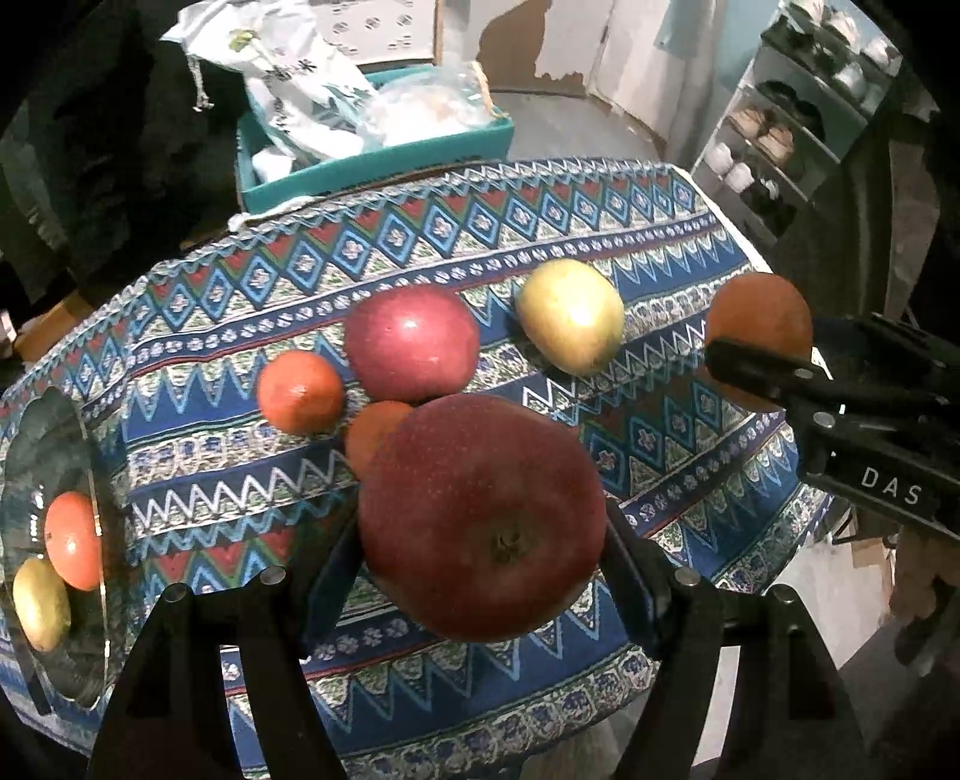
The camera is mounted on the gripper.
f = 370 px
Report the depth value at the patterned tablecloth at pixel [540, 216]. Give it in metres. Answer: 0.289 metres.
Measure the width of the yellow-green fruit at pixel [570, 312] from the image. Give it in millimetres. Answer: 69 millimetres.
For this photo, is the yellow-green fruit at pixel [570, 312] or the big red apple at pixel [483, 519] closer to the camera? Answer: The big red apple.
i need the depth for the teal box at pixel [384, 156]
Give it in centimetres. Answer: 34.1 centimetres.
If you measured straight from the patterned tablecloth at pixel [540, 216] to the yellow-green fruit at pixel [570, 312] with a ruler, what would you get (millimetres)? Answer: 145 millimetres.
